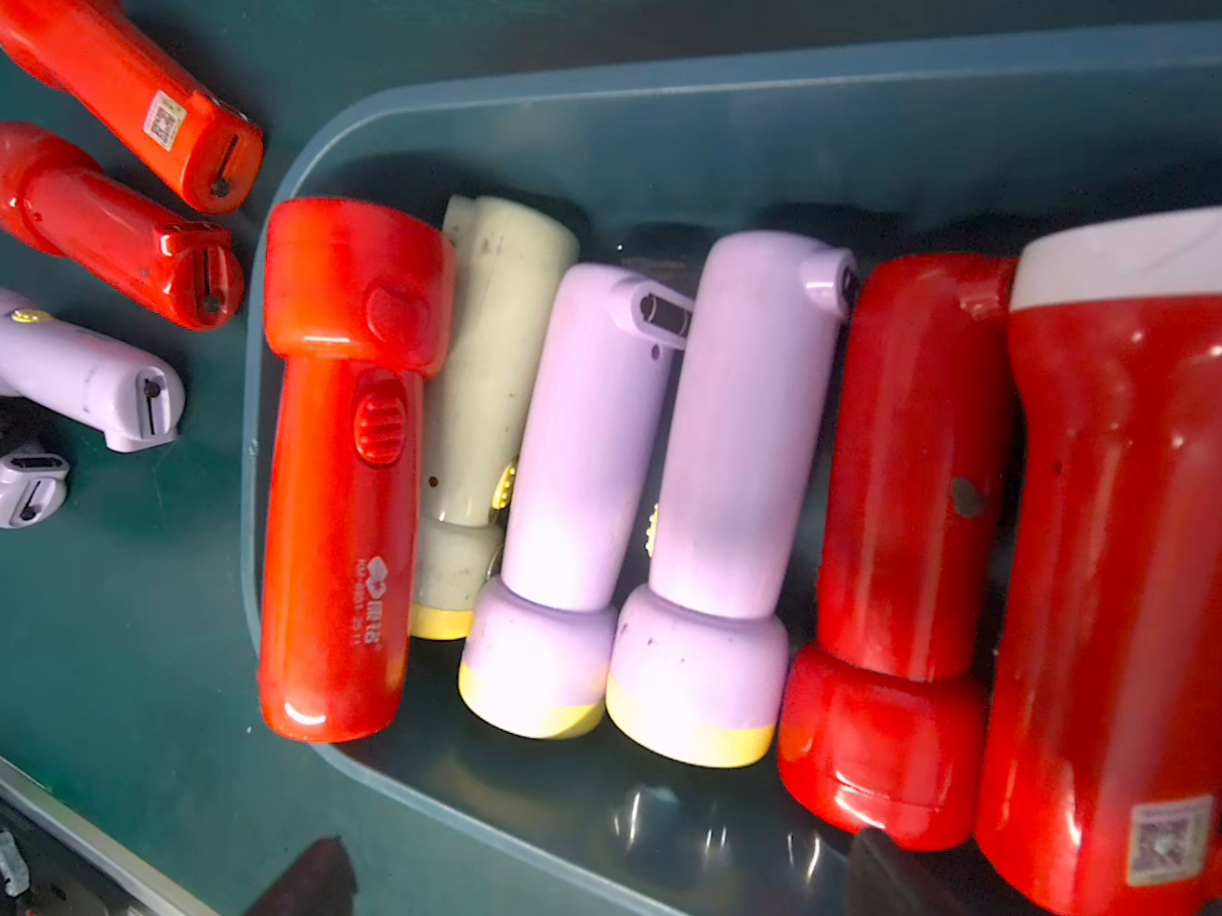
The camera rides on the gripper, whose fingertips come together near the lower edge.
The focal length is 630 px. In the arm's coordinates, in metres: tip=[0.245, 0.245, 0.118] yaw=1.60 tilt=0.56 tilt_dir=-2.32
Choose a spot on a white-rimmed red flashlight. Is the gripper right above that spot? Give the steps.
White-rimmed red flashlight: pixel (1164, 578)
Where the gripper would land: (684, 732)
Offset right in the image ≈ 0.084 m
Offset up in the image ≈ 0.043 m
Image right, in the arm's axes = (cos(yaw), sin(yaw)) = (cos(1.60), sin(1.60)) = (-0.029, 1.000)
Image up, in the arm's axes = (-sin(yaw), cos(yaw)) = (-1.000, -0.029)
Move = offset right * image right + offset up * image up = 0.084 * (-0.029, 1.000) + 0.043 * (-1.000, -0.029) = (-0.045, 0.083) m
New position = tip + move = (0.245, 0.245) + (-0.045, 0.083) = (0.200, 0.328) m
Length of the move = sqrt((-0.045)^2 + 0.083^2) = 0.094 m
Lined up (within 0.02 m)? 0.094 >= 0.02, so no
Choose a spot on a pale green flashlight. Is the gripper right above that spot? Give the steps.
Pale green flashlight: pixel (490, 384)
Where the gripper would land: (684, 732)
Offset right in the image ≈ -0.061 m
Offset up in the image ≈ 0.082 m
Image right, in the arm's axes = (cos(yaw), sin(yaw)) = (cos(1.60), sin(1.60)) = (-0.029, 1.000)
Image up, in the arm's axes = (-sin(yaw), cos(yaw)) = (-1.000, -0.029)
Move = offset right * image right + offset up * image up = -0.061 * (-0.029, 1.000) + 0.082 * (-1.000, -0.029) = (-0.080, -0.063) m
New position = tip + move = (0.245, 0.245) + (-0.080, -0.063) = (0.165, 0.182) m
Length of the move = sqrt((-0.080)^2 + (-0.063)^2) = 0.102 m
Lined up (within 0.02 m)? 0.102 >= 0.02, so no
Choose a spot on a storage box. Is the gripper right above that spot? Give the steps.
Storage box: pixel (846, 124)
Where the gripper would land: (684, 732)
Offset right in the image ≈ 0.032 m
Offset up in the image ≈ 0.124 m
Image right, in the arm's axes = (cos(yaw), sin(yaw)) = (cos(1.60), sin(1.60)) = (-0.029, 1.000)
Image up, in the arm's axes = (-sin(yaw), cos(yaw)) = (-1.000, -0.029)
Move = offset right * image right + offset up * image up = 0.032 * (-0.029, 1.000) + 0.124 * (-1.000, -0.029) = (-0.125, 0.028) m
New position = tip + move = (0.245, 0.245) + (-0.125, 0.028) = (0.120, 0.273) m
Length of the move = sqrt((-0.125)^2 + 0.028^2) = 0.128 m
Lined up (within 0.02 m)? 0.128 >= 0.02, so no
